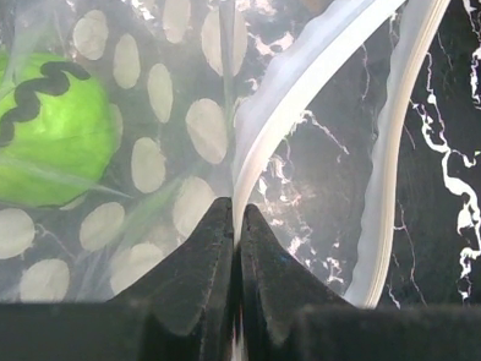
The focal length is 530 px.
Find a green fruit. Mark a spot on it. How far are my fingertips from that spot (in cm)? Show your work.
Where the fingertips would meet: at (235, 214), depth ≈ 14.9 cm
Green fruit: at (31, 140), depth ≈ 26.4 cm
Forward = object depth - fingertip depth = 26.4 - 14.9 = 11.5 cm
Right of the fingertips ≈ -10.4 cm
Down from the fingertips ≈ -2.3 cm
Straight-line distance = √(forward² + right² + down²) = √(11.5² + (-10.4)² + (-2.3)²) = 15.7 cm
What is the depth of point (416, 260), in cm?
39.9
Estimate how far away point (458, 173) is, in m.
0.405
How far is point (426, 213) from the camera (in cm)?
39.9
